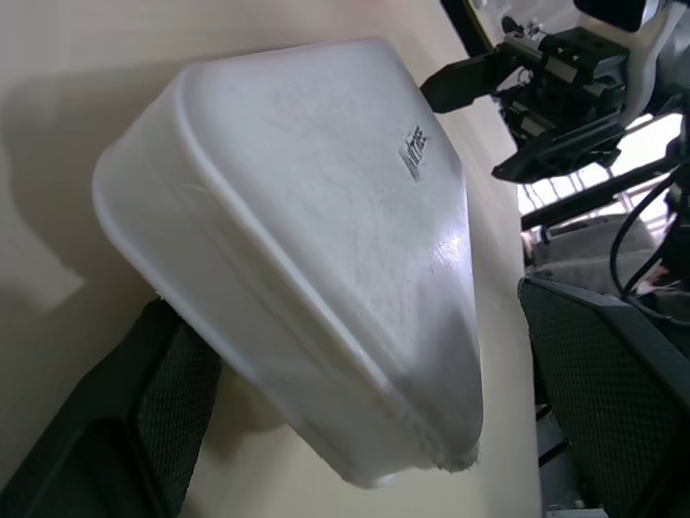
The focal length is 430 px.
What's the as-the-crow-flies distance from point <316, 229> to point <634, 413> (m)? 0.056
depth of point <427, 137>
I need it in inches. 5.7
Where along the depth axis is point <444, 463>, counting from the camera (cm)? 7.2
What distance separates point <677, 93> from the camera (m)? 0.234
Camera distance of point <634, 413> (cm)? 6.4
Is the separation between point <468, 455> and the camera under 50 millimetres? no
